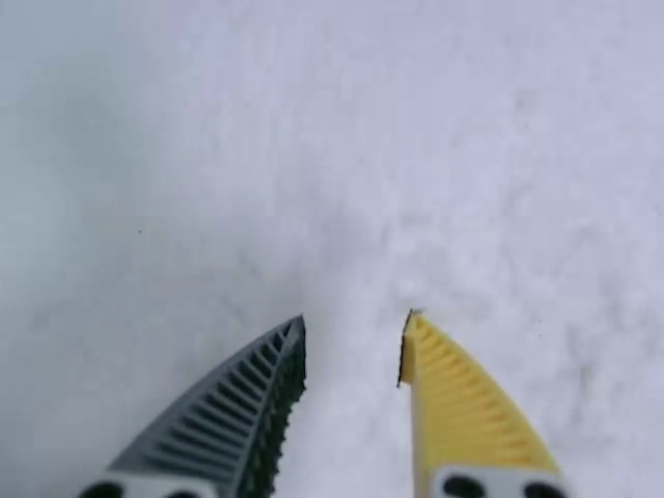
Measured from the camera, the point at (x=407, y=260) is 16.4 centimeters away.
The photo places the point at (x=656, y=136) at a depth of 16.4 centimeters.
The point at (x=649, y=289) has a depth from the camera of 15.9 centimeters.
The point at (x=315, y=266) and the point at (x=407, y=260) are 3.2 centimeters apart.
The distance between the lens and the point at (x=92, y=466) is 16.3 centimeters.
The z-distance from the camera to the point at (x=284, y=147) is 17.1 centimeters.
